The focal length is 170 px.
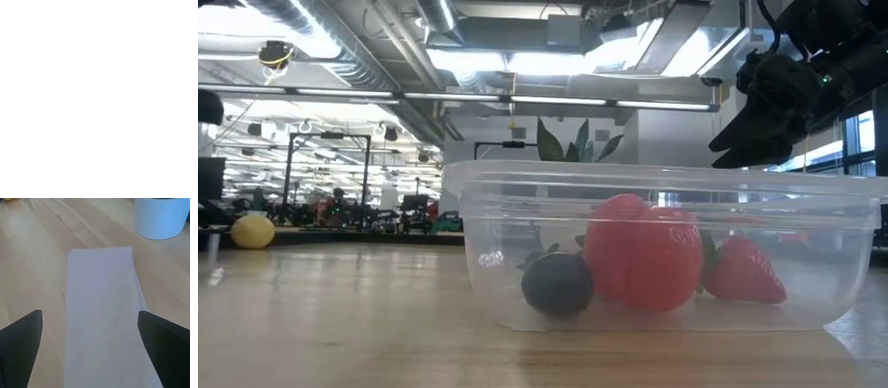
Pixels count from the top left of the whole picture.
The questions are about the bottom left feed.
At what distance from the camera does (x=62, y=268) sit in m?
0.32

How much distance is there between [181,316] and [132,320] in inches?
2.54

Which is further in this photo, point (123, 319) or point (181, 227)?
point (181, 227)

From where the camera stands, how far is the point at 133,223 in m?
0.35

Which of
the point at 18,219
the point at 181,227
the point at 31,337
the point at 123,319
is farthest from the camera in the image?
the point at 18,219

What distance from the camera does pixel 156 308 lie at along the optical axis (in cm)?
24.8

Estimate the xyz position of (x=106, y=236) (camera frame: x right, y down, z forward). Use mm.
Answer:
(22, -117, 358)

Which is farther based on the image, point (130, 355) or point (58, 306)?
point (58, 306)

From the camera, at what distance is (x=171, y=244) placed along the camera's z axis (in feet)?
1.05

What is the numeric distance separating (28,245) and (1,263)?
0.232 ft

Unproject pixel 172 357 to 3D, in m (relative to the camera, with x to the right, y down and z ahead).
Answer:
(0.034, 0.028, 0.078)

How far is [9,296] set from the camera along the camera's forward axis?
291 mm

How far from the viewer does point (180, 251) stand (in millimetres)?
307

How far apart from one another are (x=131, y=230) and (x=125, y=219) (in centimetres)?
3.9

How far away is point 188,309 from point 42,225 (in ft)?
1.19

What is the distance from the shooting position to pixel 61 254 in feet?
1.12

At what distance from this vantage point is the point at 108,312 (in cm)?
24.5

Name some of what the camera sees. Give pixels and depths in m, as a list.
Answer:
- tan sheet [99,304]: 0.255 m
